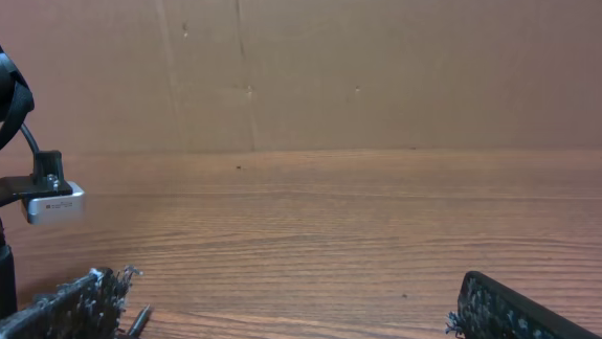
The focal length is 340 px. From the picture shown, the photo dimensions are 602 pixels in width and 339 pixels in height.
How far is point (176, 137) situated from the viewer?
2.167 ft

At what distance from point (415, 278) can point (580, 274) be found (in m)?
0.154

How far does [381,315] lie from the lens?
0.988ft

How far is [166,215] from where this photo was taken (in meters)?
0.469

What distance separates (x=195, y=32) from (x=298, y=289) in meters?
0.460

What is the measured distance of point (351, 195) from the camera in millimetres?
484

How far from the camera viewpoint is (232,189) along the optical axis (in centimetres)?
52.0

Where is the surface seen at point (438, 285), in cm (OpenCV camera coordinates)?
(13.1, 11.0, 32.7)

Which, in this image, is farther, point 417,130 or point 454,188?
point 417,130

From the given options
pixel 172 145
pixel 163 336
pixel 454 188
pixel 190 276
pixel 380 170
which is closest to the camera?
pixel 163 336

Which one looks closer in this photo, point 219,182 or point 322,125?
point 219,182

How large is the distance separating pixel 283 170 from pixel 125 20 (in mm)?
380

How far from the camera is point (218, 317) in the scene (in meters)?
0.310

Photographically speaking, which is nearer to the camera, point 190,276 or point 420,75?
point 190,276

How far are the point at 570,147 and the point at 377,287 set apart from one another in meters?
0.468

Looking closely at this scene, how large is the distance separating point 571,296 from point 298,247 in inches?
10.16

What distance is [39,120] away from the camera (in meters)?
0.682

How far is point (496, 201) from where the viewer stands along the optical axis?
443 mm

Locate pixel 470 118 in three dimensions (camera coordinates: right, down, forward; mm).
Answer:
(288, -86, 578)

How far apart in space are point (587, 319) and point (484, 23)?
0.419 meters

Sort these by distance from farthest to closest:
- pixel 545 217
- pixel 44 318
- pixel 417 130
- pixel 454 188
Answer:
pixel 417 130 > pixel 454 188 > pixel 545 217 > pixel 44 318

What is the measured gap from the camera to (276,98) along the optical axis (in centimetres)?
60.4

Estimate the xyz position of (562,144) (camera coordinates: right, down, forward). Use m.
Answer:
(0.444, -0.042, 0.578)
